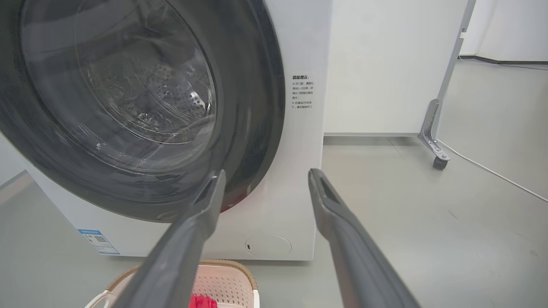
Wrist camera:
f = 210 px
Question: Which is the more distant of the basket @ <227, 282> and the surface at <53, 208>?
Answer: surface at <53, 208>

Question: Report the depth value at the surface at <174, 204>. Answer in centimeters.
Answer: 37.4

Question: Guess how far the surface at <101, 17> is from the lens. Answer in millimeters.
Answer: 288

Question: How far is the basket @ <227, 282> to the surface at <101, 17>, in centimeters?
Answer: 48.4

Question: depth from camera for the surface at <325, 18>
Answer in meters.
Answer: 0.243

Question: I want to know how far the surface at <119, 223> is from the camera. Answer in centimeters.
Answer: 47.5

